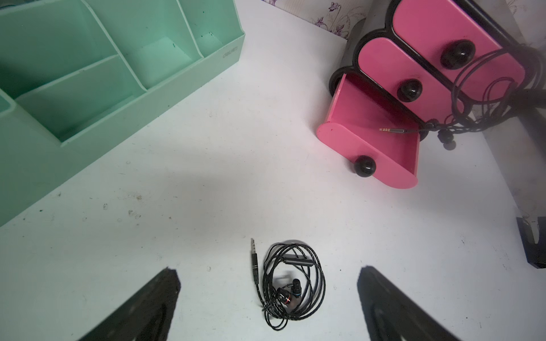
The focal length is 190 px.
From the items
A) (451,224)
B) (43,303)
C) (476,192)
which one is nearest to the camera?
(43,303)

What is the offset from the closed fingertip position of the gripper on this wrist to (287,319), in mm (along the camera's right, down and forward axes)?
(18, 94, 99)

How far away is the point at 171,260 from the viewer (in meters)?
0.186

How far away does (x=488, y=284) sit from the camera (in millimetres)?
339

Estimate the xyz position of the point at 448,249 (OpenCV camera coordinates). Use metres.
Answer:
(0.313, 0.133, 0.333)

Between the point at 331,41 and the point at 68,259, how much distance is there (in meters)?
0.533

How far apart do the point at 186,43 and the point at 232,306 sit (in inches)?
10.94

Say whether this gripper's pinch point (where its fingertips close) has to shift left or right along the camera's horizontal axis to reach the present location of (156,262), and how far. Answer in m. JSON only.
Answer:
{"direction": "left", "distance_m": 0.107}

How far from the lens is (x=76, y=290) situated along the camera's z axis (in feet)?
0.510

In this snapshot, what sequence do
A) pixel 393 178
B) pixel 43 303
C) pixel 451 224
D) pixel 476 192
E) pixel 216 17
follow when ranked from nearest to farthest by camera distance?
pixel 43 303, pixel 216 17, pixel 393 178, pixel 451 224, pixel 476 192

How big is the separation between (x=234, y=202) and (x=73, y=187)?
0.489 ft

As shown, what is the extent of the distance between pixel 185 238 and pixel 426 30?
14.18 inches

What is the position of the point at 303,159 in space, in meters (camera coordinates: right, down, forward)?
(0.050, -0.013, 0.286)

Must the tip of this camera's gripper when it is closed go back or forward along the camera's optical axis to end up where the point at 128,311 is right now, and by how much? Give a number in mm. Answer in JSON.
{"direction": "back", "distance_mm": 30}

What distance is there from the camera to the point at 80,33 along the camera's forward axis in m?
0.163

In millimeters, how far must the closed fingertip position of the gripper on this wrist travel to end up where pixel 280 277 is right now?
138

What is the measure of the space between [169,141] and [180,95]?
0.057 meters

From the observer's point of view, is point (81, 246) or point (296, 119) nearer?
point (81, 246)

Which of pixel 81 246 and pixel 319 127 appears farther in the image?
pixel 319 127

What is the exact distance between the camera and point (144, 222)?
0.616 ft

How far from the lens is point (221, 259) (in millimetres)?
201

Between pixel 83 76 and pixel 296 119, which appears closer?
pixel 83 76

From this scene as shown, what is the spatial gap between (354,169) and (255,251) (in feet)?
0.634

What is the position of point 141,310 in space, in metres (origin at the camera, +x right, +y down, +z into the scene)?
(-0.046, 0.048, 0.069)

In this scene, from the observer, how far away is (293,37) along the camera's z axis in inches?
15.12

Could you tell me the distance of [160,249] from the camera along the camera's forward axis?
7.29 inches

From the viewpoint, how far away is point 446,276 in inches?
12.14
